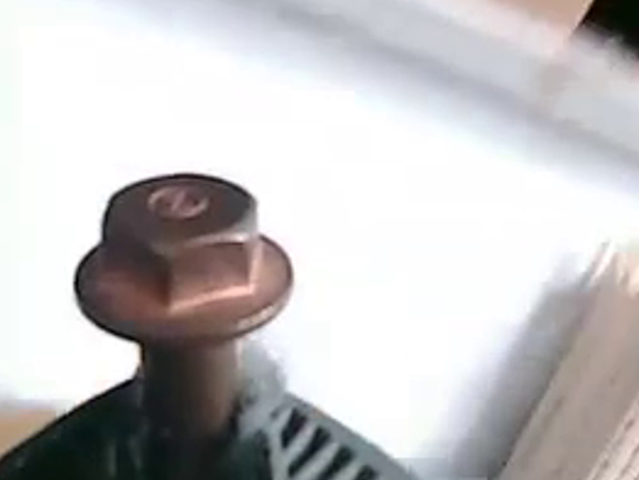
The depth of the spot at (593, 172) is 66.3 centimeters.
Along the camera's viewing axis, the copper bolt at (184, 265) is 10.7 centimeters out.
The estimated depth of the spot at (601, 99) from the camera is 61.4 centimeters.
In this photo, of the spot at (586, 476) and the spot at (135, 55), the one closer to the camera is the spot at (135, 55).
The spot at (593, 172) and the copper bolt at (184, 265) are 58.3 centimeters apart.
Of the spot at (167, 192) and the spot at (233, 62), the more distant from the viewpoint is the spot at (233, 62).
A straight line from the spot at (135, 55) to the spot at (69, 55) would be 3.1 centimeters long.
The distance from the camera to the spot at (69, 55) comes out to 48.7 centimeters.
